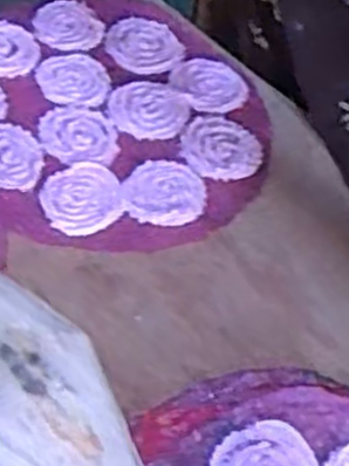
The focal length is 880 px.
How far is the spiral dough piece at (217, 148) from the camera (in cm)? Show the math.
Edges: (180, 147), (263, 147)
Real size ≈ 8.0 cm
Size in pixels = 263 - 180 = 83 px
Depth = focal length · real size / size in pixels = 880 · 8.0 / 83 = 84.8 cm
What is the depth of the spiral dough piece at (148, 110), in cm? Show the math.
Edges: (106, 110), (190, 110)
Real size ≈ 8.3 cm
Size in pixels = 190 - 106 = 84 px
Depth = focal length · real size / size in pixels = 880 · 8.3 / 84 = 87.0 cm
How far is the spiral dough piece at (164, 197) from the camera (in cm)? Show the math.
Edges: (121, 190), (206, 190)
Real size ≈ 7.7 cm
Size in pixels = 206 - 121 = 85 px
Depth = focal length · real size / size in pixels = 880 · 7.7 / 85 = 79.7 cm
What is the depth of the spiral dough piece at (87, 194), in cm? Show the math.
Edges: (39, 201), (123, 201)
Real size ≈ 7.4 cm
Size in pixels = 123 - 39 = 84 px
Depth = focal length · real size / size in pixels = 880 · 7.4 / 84 = 77.5 cm
